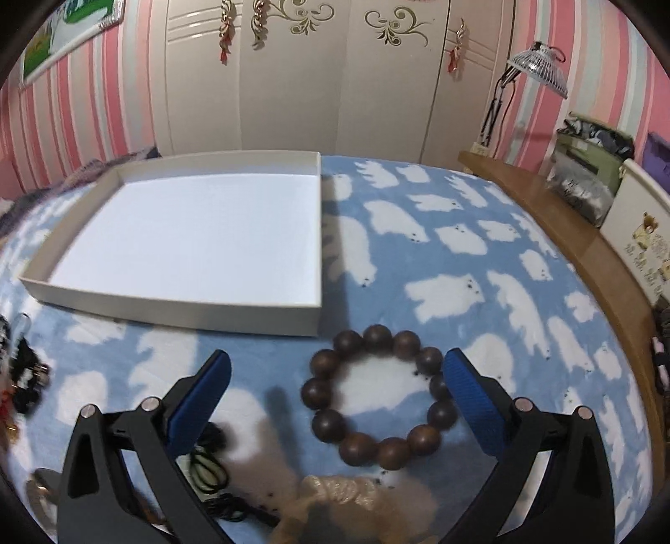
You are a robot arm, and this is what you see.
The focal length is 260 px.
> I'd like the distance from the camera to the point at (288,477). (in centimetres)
10 cm
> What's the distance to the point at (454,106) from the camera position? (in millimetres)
883 mm
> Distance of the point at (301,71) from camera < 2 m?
yes
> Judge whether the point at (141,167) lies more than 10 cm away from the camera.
yes
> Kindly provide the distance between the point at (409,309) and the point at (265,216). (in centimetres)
16 cm
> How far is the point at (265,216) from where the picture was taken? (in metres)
0.25 m
